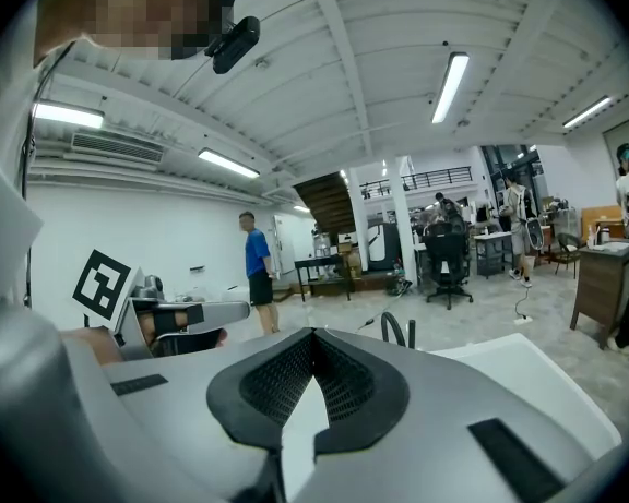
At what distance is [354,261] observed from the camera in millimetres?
3276

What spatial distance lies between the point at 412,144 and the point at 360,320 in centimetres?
322.5

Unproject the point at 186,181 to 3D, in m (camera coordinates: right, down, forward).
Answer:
(-2.105, -1.123, 2.189)

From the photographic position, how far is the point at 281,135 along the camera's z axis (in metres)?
2.119

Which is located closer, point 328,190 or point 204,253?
point 204,253

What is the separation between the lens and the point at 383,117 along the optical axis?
1.911 m

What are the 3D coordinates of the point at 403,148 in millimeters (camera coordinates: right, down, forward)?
(1681, -1940, 2575)

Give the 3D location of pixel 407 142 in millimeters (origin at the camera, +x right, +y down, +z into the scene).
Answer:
(1797, -2104, 2559)

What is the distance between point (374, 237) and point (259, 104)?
3.035m

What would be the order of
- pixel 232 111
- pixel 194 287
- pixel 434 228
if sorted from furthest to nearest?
pixel 194 287 > pixel 434 228 > pixel 232 111

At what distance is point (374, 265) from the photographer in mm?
3407

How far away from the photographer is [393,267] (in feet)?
10.499

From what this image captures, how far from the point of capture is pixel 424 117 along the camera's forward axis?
183.0 cm

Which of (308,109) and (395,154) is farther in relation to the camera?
(395,154)

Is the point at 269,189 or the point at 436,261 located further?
the point at 269,189

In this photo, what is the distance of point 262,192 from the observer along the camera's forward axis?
3963 mm

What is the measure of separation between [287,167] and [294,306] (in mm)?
2665

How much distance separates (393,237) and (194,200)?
4.017 m

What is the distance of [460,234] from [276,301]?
10.903ft

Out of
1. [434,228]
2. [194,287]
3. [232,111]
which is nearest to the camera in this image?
[232,111]

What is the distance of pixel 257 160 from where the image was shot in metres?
2.612

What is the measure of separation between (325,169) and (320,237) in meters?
1.752

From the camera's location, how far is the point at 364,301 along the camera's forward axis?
2.627m
